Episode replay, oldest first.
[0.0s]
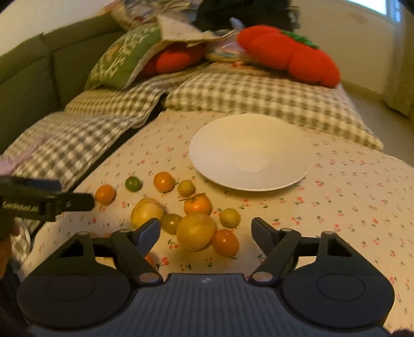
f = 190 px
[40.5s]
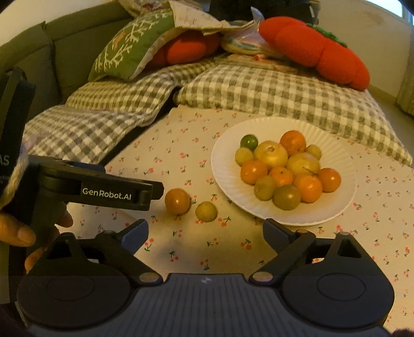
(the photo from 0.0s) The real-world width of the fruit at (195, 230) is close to 4 cm.
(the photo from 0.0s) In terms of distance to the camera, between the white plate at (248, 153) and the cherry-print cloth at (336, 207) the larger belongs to the white plate.
